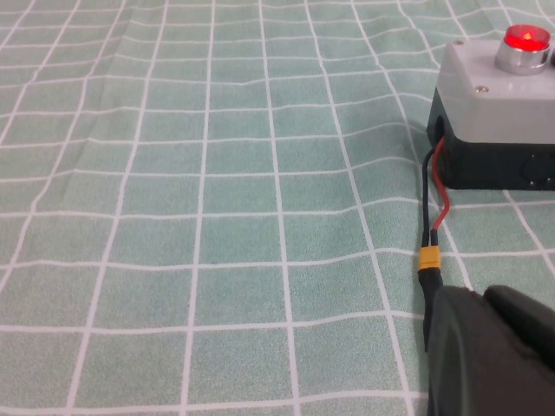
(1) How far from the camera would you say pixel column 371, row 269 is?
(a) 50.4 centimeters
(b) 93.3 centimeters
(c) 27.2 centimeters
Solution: c
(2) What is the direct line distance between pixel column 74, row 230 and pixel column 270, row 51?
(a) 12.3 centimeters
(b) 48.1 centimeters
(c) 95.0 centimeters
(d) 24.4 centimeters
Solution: d
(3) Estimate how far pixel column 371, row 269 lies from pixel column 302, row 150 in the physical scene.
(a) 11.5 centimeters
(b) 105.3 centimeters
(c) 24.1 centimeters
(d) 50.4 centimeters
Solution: a
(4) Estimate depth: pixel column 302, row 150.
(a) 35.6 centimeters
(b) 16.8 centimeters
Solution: a
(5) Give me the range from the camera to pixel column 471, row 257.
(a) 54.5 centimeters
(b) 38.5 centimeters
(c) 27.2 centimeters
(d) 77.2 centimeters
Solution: c
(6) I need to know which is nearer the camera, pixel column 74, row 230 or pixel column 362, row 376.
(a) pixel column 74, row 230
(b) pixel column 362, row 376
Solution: b
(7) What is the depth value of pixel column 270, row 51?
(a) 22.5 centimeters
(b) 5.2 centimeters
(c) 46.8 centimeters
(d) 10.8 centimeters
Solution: c
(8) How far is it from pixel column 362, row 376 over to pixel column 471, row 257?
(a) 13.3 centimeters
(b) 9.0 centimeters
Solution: b
